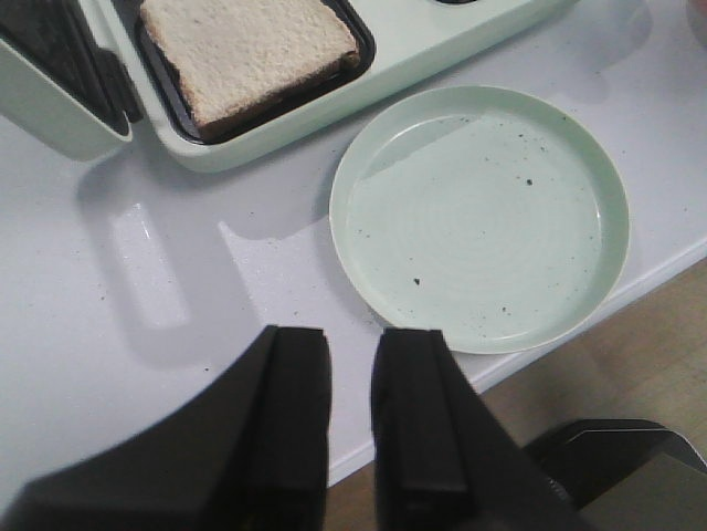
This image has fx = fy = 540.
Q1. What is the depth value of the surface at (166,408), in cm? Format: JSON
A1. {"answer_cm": 32.6}

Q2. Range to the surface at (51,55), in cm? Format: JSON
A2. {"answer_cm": 24.8}

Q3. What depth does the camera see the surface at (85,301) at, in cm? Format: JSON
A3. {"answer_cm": 35.4}

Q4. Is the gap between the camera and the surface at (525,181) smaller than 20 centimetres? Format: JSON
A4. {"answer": false}

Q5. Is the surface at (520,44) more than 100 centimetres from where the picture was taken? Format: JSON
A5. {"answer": false}

